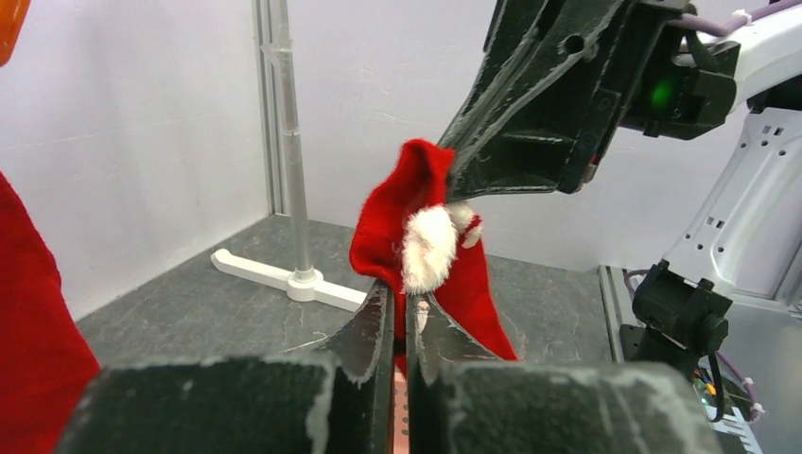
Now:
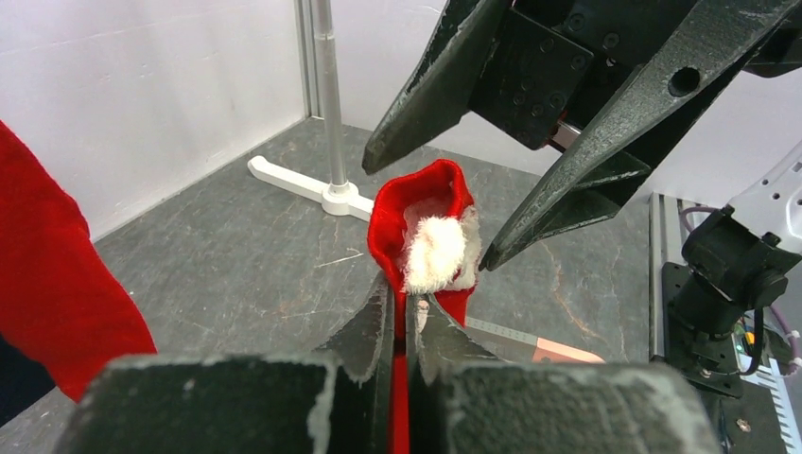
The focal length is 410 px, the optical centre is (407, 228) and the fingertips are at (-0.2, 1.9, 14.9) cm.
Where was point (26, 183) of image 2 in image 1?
[10, 233]
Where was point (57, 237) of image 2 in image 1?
[30, 291]
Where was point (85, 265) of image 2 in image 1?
[53, 319]
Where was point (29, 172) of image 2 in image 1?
[15, 222]
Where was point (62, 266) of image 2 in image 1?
[29, 321]
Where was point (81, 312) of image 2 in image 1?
[38, 375]
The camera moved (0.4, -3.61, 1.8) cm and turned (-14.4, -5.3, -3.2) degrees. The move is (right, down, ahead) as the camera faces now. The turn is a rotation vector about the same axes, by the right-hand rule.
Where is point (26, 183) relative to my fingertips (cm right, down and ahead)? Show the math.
Match in image 1: (10, 233)
Lens distortion: small
With the camera's turn undone = (10, 233) rotated by (14.4, 5.3, 3.2) degrees = (69, 111)
Shift in y = 111 − 183 = -72 px
Pixels from centre = 111 − 228 = -117 px
Depth = (focal length × move down − pixels from centre × move ahead) ÷ shift = (410 × (-3.61) − (-117) × 1.8) ÷ (-72) = (-1480.1 − (-210.6)) ÷ (-72) = -1269.5 ÷ (-72) = 17.6 cm
Right of the camera = (x − centre x) × depth ÷ focal length = (26 − 407) × 17.6 ÷ 410 = -16.4 cm
Down from the camera = (y − centre y) × depth ÷ focal length = (183 − 228) × 17.6 ÷ 410 = -1.9 cm
Offset = (right, down, depth) − fingertips = (-16.4, -1.9, 17.6) − (-0.2, 1.9, 14.9) = (-16.2, -3.8, 2.7) cm
Would the fingertips close on that exact spot? no
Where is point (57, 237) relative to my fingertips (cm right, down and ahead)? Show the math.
Match in image 1: (30, 291)
Lens distortion: small
With the camera's turn undone = (30, 291) rotated by (14.4, 5.3, 3.2) degrees = (95, 168)
Shift in y = 168 − 237 = -69 px
Pixels from centre = 168 − 228 = -60 px
Depth = (focal length × move down − pixels from centre × move ahead) ÷ shift = (410 × (-3.61) − (-60) × 1.8) ÷ (-69) = (-1480.1 − (-108)) ÷ (-69) = -1372.1 ÷ (-69) = 19.9 cm
Right of the camera ≈ -17.2 cm
Down from the camera ≈ 0.5 cm
Offset = (right, down, depth) − fingertips = (-17.2, 0.5, 19.9) − (-0.2, 1.9, 14.9) = (-17.0, -1.4, 5.0) cm
Would the fingertips close on that exact spot? no
